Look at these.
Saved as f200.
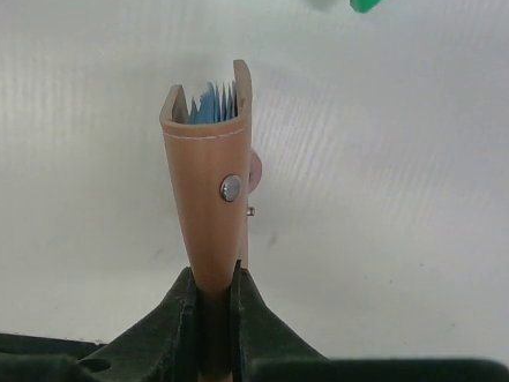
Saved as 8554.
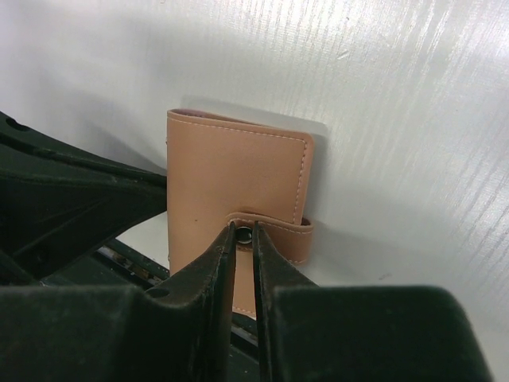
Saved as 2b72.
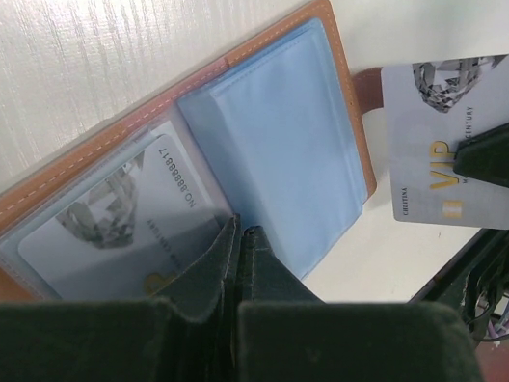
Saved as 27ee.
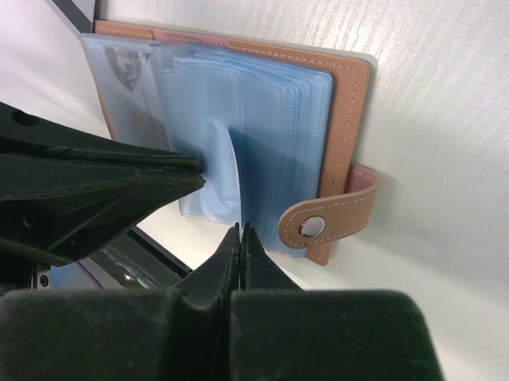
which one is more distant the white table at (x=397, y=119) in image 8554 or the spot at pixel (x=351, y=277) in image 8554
The spot at pixel (x=351, y=277) in image 8554
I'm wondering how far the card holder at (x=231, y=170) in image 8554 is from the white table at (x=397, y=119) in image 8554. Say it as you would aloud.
Seven centimetres
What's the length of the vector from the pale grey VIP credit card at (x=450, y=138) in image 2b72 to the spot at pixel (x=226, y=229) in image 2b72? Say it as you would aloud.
Ten centimetres
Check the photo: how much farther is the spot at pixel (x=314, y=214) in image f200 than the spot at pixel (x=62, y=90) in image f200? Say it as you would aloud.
Five centimetres
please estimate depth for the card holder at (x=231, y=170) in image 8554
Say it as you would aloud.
Fifteen centimetres
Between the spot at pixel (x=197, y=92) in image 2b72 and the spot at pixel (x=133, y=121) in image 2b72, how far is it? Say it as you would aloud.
Two centimetres
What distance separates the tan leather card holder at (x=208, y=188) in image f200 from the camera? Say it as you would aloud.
Eleven centimetres
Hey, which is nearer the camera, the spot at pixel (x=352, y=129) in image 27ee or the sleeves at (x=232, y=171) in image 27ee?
The spot at pixel (x=352, y=129) in image 27ee
